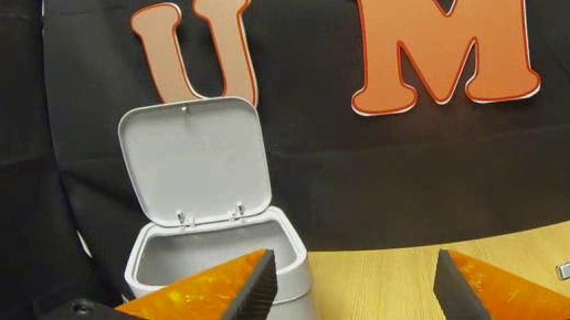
What's the camera's distance to point (534, 84), in centimeters? Roughly is fine. Leave out the unit.
56

distance camera point (378, 178)
I need it in centimeters. Roughly is fine. Leave out the unit.
75

Camera distance of point (328, 73), in centimeters? Roughly is fine. Leave out the unit.
67

Determine the distance from point (463, 230) to point (328, 73). I need it in centimeters. Roughly is fine. Leave out the unit.
53

Given 100 cm, is point (133, 102) nearer the camera than that?
Yes.

How far from the camera would you say point (152, 238) is, in centimeters? Roughly is fine. Leave out the unit.
53

I'd like the distance from the camera to point (463, 230). I need it in centimeters. Roughly is fine. Leave out the unit.
76

How much distance separates the camera from point (236, 146), in centimeters? Roughly is fine. Leave out the unit.
54

